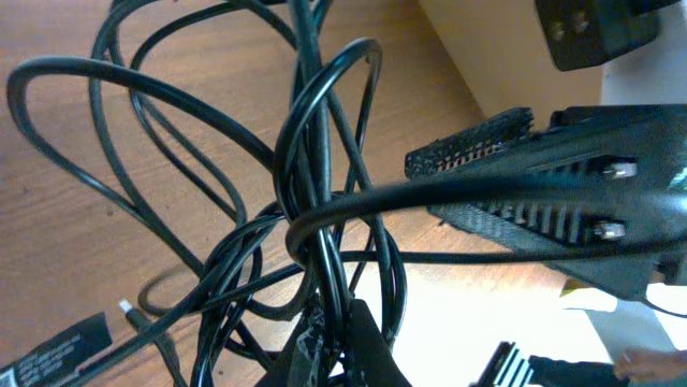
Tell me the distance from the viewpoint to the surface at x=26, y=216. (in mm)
310 mm

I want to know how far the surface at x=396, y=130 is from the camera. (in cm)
63.8 cm

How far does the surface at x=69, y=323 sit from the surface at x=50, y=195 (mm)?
120 mm

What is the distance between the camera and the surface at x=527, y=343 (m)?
0.649 m

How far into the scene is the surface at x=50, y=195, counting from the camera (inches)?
12.8 in

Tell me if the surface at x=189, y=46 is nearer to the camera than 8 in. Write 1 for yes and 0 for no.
0

